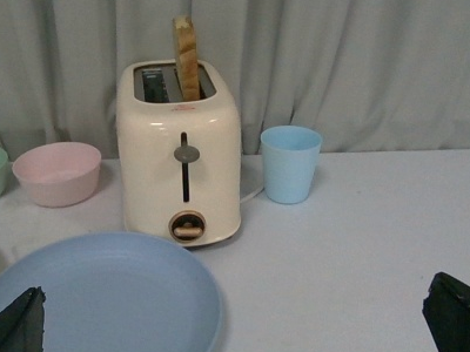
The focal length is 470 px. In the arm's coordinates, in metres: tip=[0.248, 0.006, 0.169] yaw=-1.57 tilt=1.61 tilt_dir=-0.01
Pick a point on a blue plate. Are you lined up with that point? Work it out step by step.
Blue plate: pixel (96, 324)
Where the gripper would land if it went straight down: below the picture
Error right in the picture ~ -0.091 m
Error up in the picture ~ 0.244 m
Picture right, in the arm's axes = (cos(yaw), sin(yaw)) = (cos(-1.57), sin(-1.57)) = (0.001, -1.000)
Picture up, in the arm's axes = (-sin(yaw), cos(yaw)) = (1.000, 0.001)
Move = error right * picture right + error up * picture up = -0.091 * (0.001, -1.000) + 0.244 * (1.000, 0.001) = (0.244, 0.091) m
Goal = tip + move = (0.248, 0.006) + (0.244, 0.091) = (0.492, 0.097) m
Distance to move = sqrt(0.244**2 + 0.091**2) = 0.260 m
Lined up (within 0.02 m)? 0.260 >= 0.02, so no
